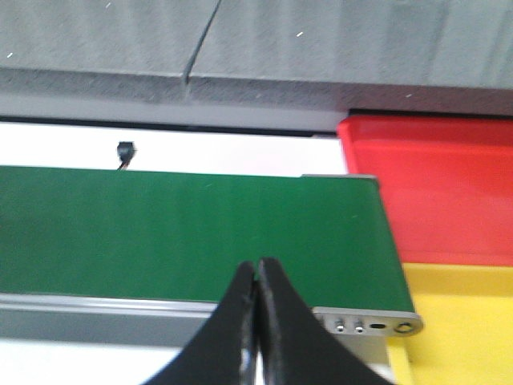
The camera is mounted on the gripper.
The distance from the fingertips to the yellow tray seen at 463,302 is 31.0cm.
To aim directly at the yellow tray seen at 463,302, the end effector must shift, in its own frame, down.
